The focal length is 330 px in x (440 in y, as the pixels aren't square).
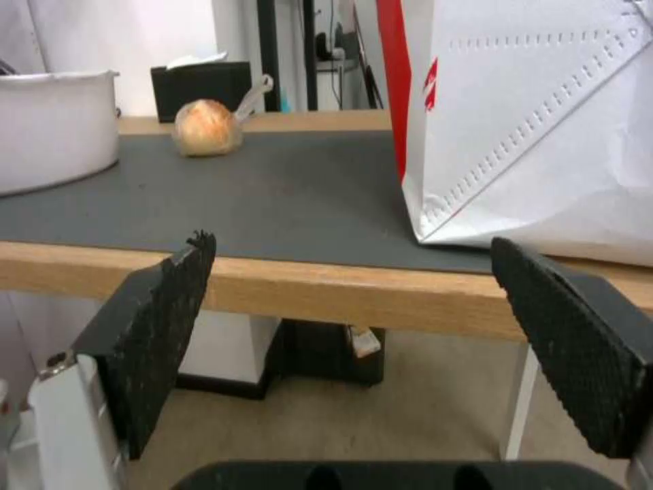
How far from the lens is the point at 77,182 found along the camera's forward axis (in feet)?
1.436

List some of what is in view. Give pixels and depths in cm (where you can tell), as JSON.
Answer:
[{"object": "clear plastic bag", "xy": [204, 127]}, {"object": "white-and-red takeout bag", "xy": [530, 122], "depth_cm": 20.2}, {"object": "white round bowl", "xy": [54, 129], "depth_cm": 37.7}]

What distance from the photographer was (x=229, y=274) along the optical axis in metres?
0.244

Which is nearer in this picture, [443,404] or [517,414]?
[517,414]

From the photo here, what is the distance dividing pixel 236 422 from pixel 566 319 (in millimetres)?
1196

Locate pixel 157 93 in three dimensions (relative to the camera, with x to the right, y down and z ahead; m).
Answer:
(-0.405, -0.267, 0.788)

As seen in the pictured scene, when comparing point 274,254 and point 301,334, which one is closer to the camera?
point 274,254

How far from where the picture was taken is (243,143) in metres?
0.555

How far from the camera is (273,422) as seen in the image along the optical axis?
1.120m

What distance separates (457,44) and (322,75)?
1799 millimetres

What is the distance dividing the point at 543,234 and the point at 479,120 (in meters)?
0.070

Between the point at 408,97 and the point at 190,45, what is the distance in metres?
0.818

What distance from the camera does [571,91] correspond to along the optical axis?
0.192 meters

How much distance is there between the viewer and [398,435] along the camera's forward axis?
3.453 ft

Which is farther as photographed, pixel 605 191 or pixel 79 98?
pixel 79 98

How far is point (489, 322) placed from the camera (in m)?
0.212

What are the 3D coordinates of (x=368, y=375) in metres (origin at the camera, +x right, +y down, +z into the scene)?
(0.148, 0.359, 1.195)

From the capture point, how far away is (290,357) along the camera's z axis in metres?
1.283
